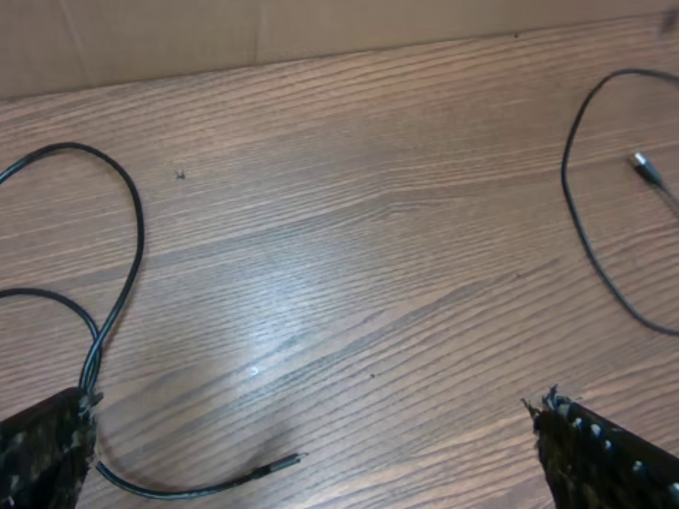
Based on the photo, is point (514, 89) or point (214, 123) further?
point (514, 89)

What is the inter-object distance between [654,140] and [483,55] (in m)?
0.22

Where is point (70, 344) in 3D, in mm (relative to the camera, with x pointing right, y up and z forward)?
(-204, -68, 339)

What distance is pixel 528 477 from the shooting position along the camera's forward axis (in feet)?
1.29

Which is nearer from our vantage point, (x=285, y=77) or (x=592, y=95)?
(x=285, y=77)

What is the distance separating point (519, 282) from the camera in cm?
44.1

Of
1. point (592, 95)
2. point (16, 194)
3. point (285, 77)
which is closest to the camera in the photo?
point (16, 194)

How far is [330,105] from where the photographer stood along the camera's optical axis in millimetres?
445

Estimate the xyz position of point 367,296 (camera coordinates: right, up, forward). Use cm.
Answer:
(2.4, -3.6, 40.3)

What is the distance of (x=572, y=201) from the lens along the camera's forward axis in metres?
0.48

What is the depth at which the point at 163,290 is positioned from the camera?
1.199ft

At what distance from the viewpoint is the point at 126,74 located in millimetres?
395

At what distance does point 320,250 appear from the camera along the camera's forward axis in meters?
0.40

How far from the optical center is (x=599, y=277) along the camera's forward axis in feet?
1.52

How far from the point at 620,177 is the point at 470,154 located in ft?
0.58

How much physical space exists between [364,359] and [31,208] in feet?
0.97

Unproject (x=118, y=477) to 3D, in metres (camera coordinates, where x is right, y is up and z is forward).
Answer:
(-0.160, -0.161, 0.324)

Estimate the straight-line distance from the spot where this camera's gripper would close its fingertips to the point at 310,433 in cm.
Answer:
28.9

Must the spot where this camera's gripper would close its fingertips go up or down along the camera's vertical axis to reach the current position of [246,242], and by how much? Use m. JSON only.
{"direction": "up", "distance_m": 0.044}

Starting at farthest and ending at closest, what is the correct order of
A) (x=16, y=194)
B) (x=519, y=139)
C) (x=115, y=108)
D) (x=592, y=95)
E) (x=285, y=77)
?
(x=592, y=95)
(x=519, y=139)
(x=285, y=77)
(x=115, y=108)
(x=16, y=194)

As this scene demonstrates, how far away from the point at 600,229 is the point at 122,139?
0.47 m

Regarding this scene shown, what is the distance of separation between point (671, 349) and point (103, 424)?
20.38 inches

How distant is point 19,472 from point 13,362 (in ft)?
1.06

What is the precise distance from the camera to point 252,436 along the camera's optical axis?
0.35m

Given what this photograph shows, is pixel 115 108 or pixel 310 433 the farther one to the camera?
pixel 115 108

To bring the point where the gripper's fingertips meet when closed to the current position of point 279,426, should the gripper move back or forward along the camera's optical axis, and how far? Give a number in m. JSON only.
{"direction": "forward", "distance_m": 0.264}

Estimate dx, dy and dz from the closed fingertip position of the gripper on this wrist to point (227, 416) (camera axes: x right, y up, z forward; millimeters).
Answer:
(-83, -92, 257)
